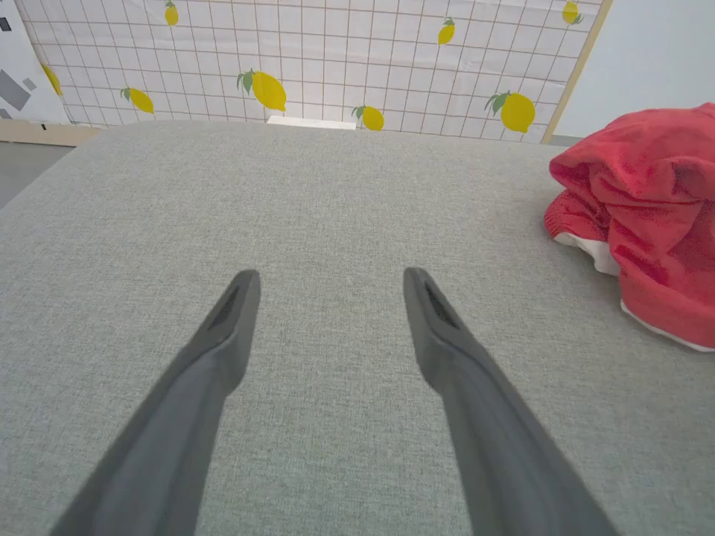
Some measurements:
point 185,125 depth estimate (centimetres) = 39.1
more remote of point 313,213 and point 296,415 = point 313,213
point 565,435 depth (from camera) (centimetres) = 18.6
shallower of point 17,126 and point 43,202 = point 43,202
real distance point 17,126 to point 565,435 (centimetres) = 140.2
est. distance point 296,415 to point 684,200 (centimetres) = 23.3
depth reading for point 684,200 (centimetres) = 20.4
